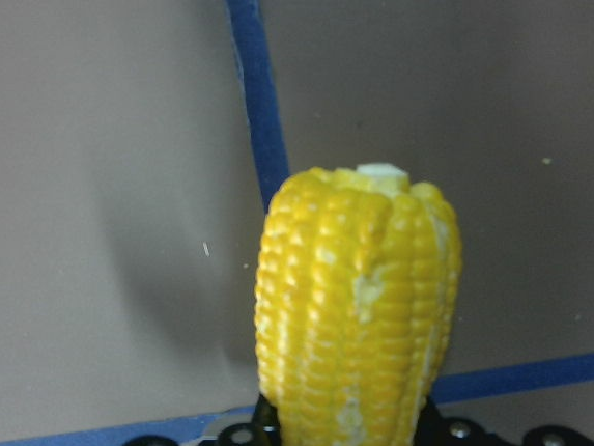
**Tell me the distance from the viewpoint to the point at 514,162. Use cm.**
14.8cm.

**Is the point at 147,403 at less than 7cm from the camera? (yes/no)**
No.

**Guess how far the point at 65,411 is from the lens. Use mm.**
168mm.

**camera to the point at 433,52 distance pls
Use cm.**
14.2cm.

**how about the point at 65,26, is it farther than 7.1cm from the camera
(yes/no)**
Yes.

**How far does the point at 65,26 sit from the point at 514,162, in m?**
0.142m.

